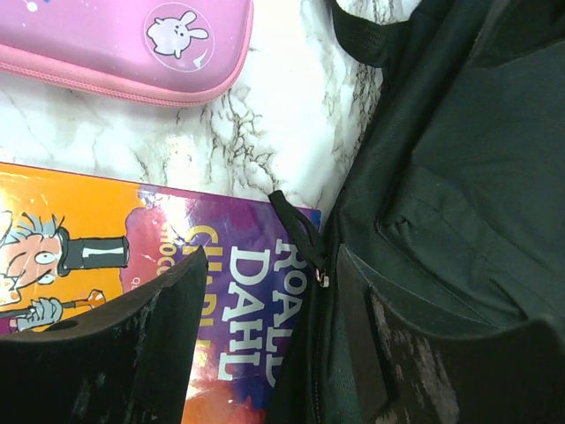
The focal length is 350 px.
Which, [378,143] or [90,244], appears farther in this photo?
[378,143]

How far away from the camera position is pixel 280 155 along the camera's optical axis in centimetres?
22.4

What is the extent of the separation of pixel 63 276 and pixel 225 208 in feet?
0.282

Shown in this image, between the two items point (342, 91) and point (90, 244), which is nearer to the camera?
point (90, 244)

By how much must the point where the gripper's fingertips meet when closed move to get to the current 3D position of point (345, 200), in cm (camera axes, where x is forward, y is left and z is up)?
(5.1, -4.1, 2.8)

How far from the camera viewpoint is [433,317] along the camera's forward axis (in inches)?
3.07

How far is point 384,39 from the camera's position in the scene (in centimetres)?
22.2

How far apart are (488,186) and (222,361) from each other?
8.66 inches

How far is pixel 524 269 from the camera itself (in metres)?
0.263

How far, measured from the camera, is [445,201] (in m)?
0.226

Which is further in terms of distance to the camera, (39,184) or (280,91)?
(280,91)

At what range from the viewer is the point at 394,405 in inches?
2.91

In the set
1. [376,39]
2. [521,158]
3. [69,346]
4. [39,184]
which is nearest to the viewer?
[69,346]

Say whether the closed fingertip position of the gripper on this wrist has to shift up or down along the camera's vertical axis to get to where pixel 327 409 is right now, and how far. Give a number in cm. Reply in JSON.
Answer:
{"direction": "down", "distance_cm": 6.8}

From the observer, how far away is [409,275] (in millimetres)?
223

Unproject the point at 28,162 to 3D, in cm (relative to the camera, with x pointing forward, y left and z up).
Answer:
(17.0, 12.7, 2.5)

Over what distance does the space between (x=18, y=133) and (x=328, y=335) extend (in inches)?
7.11

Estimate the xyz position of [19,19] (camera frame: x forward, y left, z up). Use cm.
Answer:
(13.6, 10.5, 7.7)

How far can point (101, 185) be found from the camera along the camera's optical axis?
17.1 centimetres

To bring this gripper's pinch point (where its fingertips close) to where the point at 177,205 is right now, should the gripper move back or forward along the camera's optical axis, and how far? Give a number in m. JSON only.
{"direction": "forward", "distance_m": 0.037}

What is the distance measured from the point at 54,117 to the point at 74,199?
4.5cm

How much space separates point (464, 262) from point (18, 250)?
0.264 meters

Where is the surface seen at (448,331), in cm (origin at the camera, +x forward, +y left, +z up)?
(6.5, -3.1, -2.2)

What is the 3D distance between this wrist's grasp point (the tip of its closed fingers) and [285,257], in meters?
0.062

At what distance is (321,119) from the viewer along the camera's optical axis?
0.235 metres

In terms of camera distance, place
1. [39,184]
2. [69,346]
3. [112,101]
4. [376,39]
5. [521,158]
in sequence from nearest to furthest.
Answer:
1. [69,346]
2. [39,184]
3. [112,101]
4. [376,39]
5. [521,158]

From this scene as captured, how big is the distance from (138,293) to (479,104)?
0.240 m
